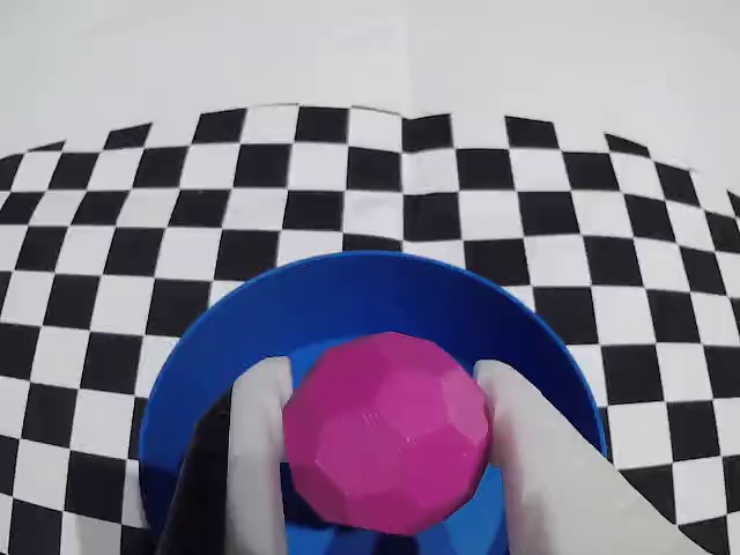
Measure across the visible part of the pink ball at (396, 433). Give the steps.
True size ≈ 3.4 cm
Endpoints: (283, 411), (487, 451)
Apparent size = √((487 - 283)² + (451 - 411)²) = 208 px
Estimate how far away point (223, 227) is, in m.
0.203
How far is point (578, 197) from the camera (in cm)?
22.0
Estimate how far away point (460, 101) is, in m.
0.248
